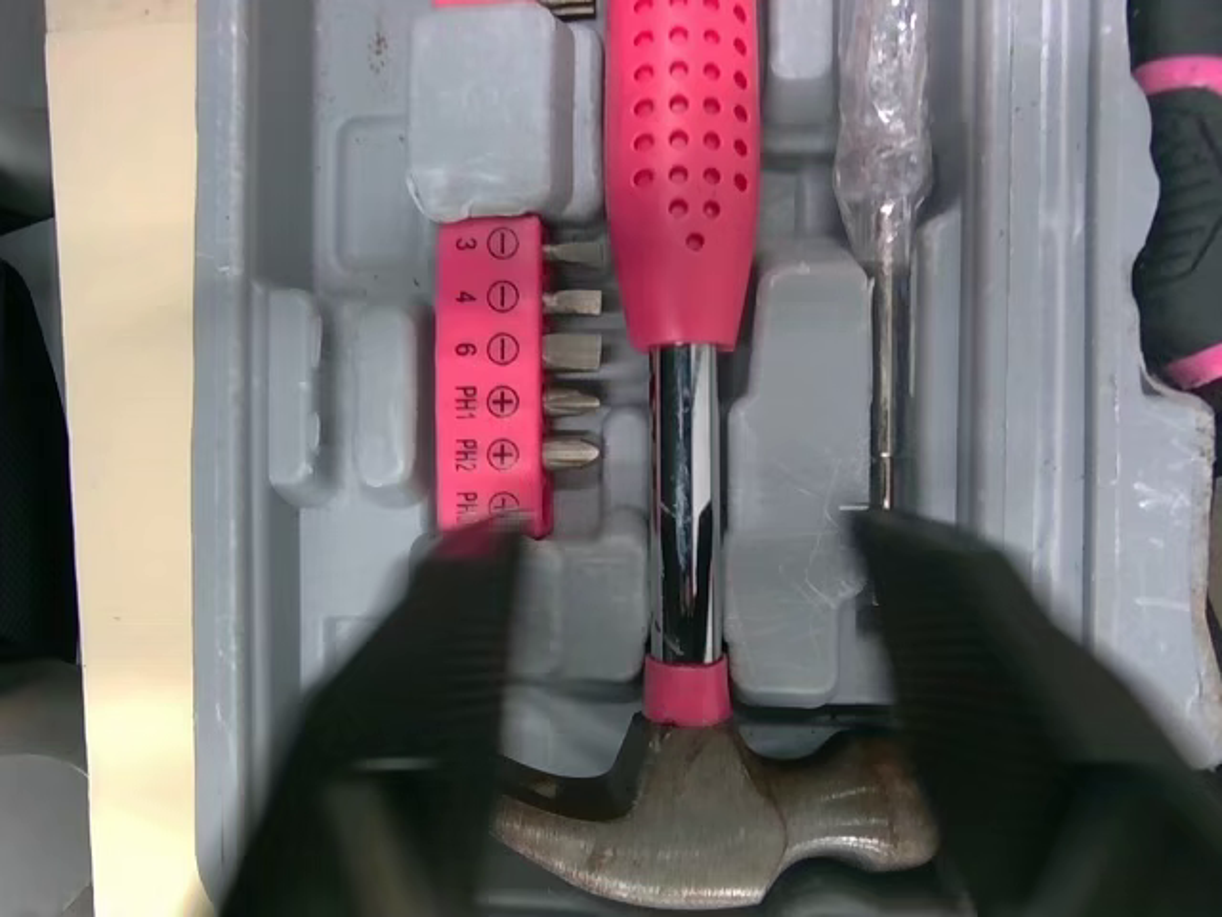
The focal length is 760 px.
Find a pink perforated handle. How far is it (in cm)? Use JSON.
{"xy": [680, 56], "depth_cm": 10.1}
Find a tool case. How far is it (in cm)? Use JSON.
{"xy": [346, 109], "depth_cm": 12.3}
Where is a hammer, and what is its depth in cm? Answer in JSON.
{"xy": [694, 822], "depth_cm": 10.0}
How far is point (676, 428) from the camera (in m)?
0.10
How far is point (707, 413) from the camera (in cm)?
10.4
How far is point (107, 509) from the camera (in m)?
0.13
